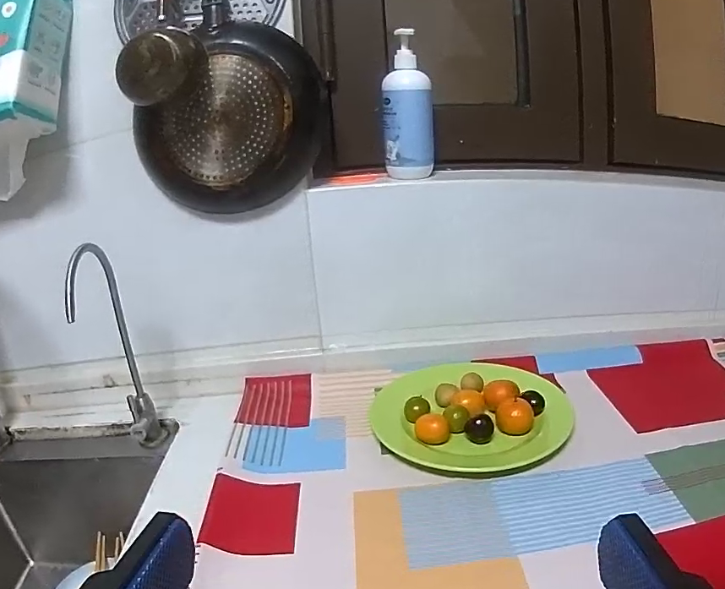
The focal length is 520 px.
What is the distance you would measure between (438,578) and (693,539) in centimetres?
22.1

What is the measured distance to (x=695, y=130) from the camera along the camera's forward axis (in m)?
0.643

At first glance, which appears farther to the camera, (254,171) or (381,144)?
(381,144)

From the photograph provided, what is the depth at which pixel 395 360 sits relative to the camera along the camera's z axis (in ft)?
2.155

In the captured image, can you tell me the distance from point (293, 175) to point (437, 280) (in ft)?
0.715

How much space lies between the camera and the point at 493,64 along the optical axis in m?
0.643

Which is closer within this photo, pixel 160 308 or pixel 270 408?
pixel 270 408

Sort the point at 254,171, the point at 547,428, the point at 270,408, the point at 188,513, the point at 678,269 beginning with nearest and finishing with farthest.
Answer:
1. the point at 188,513
2. the point at 547,428
3. the point at 254,171
4. the point at 270,408
5. the point at 678,269

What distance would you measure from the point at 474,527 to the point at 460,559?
39 mm

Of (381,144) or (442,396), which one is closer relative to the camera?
(442,396)

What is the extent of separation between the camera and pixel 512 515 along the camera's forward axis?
39.9 cm

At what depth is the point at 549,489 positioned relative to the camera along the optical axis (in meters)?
0.423

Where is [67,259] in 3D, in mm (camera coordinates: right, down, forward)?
(-395, -60, 616)

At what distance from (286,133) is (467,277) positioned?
0.282 meters

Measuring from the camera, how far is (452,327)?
66.4 cm

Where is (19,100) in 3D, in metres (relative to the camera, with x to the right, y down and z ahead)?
(-0.369, -0.223, 0.446)

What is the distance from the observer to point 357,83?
630 mm

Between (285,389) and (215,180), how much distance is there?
0.268 metres

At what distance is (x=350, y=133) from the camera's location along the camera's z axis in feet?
2.133

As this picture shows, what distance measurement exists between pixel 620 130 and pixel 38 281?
0.835 metres

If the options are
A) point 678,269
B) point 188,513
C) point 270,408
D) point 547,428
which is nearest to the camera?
point 188,513

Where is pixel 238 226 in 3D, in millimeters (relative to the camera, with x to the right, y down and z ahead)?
(-149, -85, 615)

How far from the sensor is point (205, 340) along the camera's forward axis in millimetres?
660
